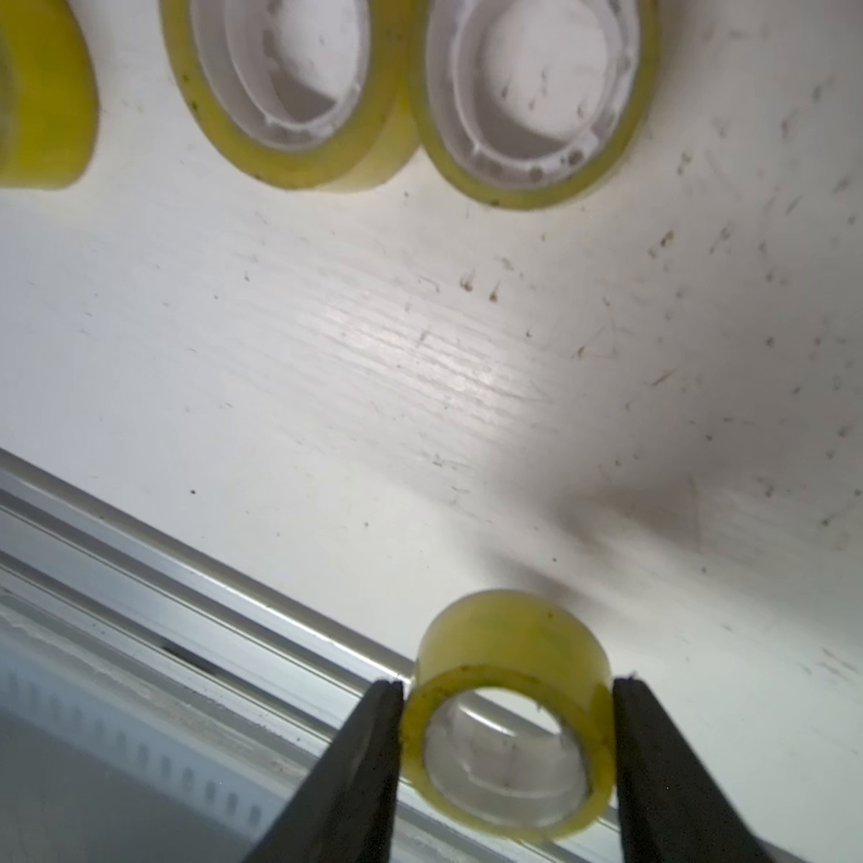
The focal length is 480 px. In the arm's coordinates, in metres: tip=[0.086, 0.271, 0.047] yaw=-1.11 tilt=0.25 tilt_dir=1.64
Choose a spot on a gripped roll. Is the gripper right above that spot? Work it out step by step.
Gripped roll: pixel (510, 634)
Where the gripper would land: (538, 569)
Gap right in the picture ≈ 0.001 m
Gap up in the picture ≈ 0.017 m, ignoring height (the point only appears below the landing spot because of the viewpoint)
Picture right, in the arm's axes = (cos(yaw), sin(yaw)) = (cos(-1.11), sin(-1.11)) = (0.445, -0.896)
Picture up, in the arm's axes = (-sin(yaw), cos(yaw)) = (0.896, 0.445)
Move = gap right · picture right + gap up · picture up = 0.001 · (0.445, -0.896) + 0.017 · (0.896, 0.445) = (0.016, 0.007) m
Target = tip + move = (0.086, 0.271) + (0.016, 0.007) = (0.102, 0.278) m
Distance to move = √(0.016² + 0.007²) = 0.017 m
Lined up (within 0.02 m)? 0.017 < 0.02, so yes
